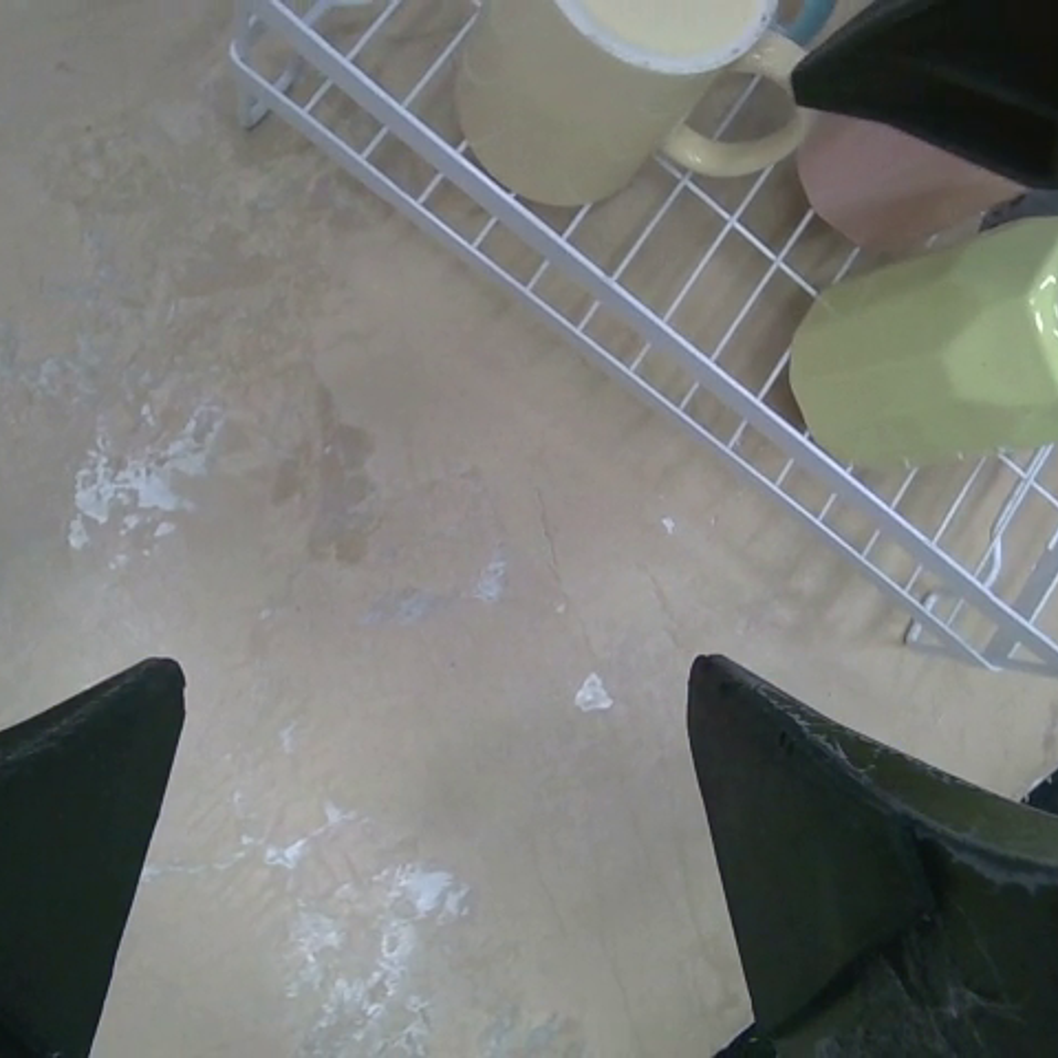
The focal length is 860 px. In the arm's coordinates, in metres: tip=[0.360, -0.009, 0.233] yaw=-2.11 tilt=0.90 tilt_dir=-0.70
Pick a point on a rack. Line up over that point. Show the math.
Rack: at (646, 375)
Going straight down, the gripper lands at: (352, 623)
Offset right in the image: about 0.133 m
Offset up in the image: about 0.112 m
Image right, in the arm's axes = (cos(yaw), sin(yaw)) = (cos(-2.11), sin(-2.11)) = (-0.513, -0.858)
Image up, in the arm's axes = (-sin(yaw), cos(yaw)) = (0.858, -0.513)
Move = offset right * image right + offset up * image up = 0.133 * (-0.513, -0.858) + 0.112 * (0.858, -0.513) = (0.028, -0.172) m
Target = tip + move = (0.360, -0.009) + (0.028, -0.172) = (0.388, -0.181) m
Length of the move = sqrt(0.028^2 + (-0.172)^2) = 0.174 m
Lined up to begin with (within 0.02 m)? 0.174 >= 0.02, so no
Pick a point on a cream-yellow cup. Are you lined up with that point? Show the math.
Cream-yellow cup: at (591, 89)
Going straight down, the gripper lands at: (352, 623)
Offset right in the image: about 0.062 m
Offset up in the image: about 0.167 m
Image right, in the arm's axes = (cos(yaw), sin(yaw)) = (cos(-2.11), sin(-2.11)) = (-0.513, -0.858)
Image up, in the arm's axes = (-sin(yaw), cos(yaw)) = (0.858, -0.513)
Move = offset right * image right + offset up * image up = 0.062 * (-0.513, -0.858) + 0.167 * (0.858, -0.513) = (0.111, -0.139) m
Target = tip + move = (0.360, -0.009) + (0.111, -0.139) = (0.471, -0.148) m
Length of the move = sqrt(0.111^2 + (-0.139)^2) = 0.178 m
Lined up (within 0.02 m)? 0.178 >= 0.02, so no
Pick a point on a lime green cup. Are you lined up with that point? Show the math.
Lime green cup: at (977, 333)
Going straight down, the gripper lands at: (352, 623)
Offset right in the image: about 0.189 m
Offset up in the image: about 0.097 m
Image right, in the arm's axes = (cos(yaw), sin(yaw)) = (cos(-2.11), sin(-2.11)) = (-0.513, -0.858)
Image up, in the arm's axes = (-sin(yaw), cos(yaw)) = (0.858, -0.513)
Move = offset right * image right + offset up * image up = 0.189 * (-0.513, -0.858) + 0.097 * (0.858, -0.513) = (-0.014, -0.212) m
Target = tip + move = (0.360, -0.009) + (-0.014, -0.212) = (0.346, -0.221) m
Length of the move = sqrt((-0.014)^2 + (-0.212)^2) = 0.212 m
Lined up (within 0.02 m)? 0.212 >= 0.02, so no
